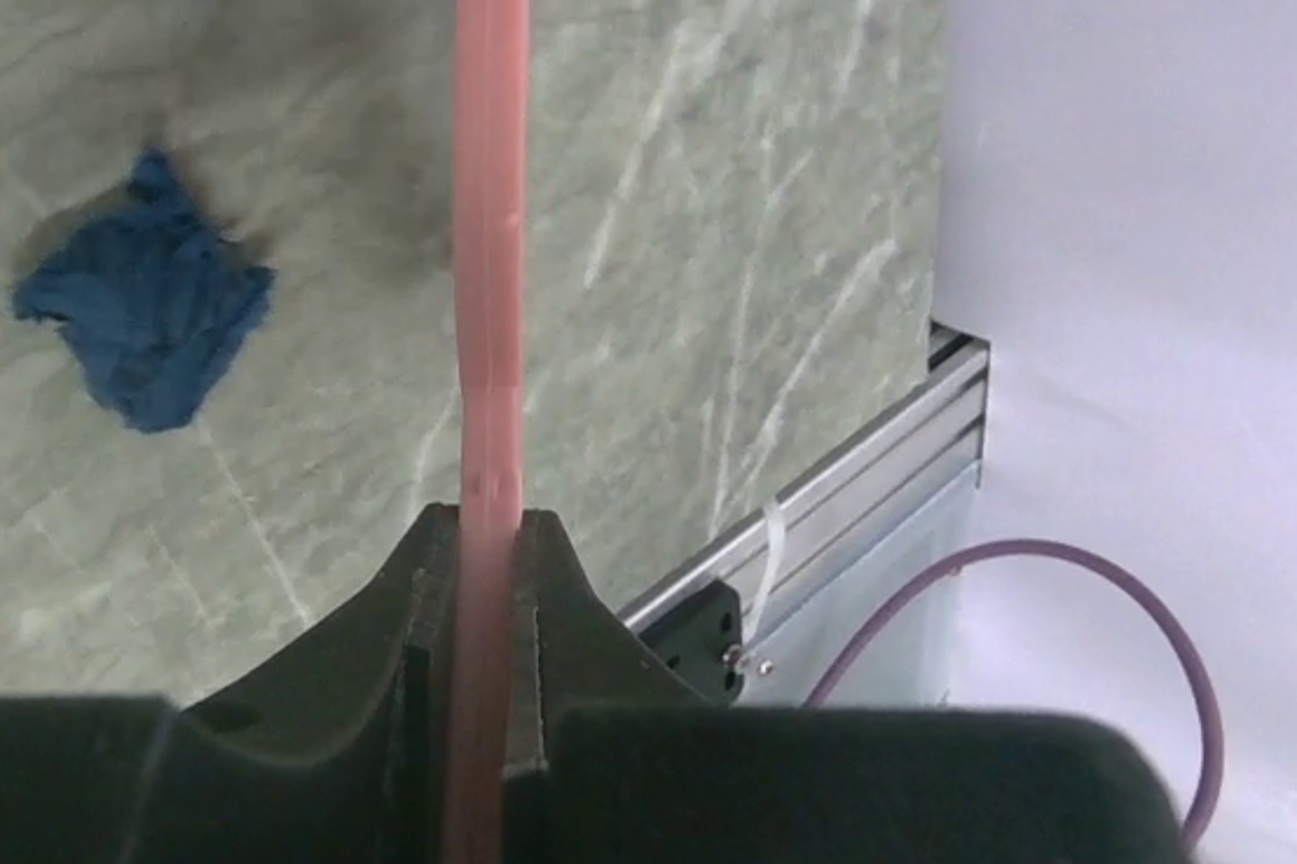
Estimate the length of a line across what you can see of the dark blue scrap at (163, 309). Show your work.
Real size ≈ 4.5 cm
Endpoints: (79, 229), (226, 370)
Size in the image = √((226 − 79)² + (370 − 229)²) = 204 px
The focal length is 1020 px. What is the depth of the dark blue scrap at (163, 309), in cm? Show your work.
Depth = focal length × real size / size in the image = 1020 × 4.5 / 204 = 22.5 cm
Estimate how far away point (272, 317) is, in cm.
25.1
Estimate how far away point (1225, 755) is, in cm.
48.6
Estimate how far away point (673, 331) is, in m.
0.35
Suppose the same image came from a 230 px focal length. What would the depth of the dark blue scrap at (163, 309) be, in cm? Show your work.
Depth = focal length × real size / size in the image = 230 × 4.5 / 204 = 5.1 cm
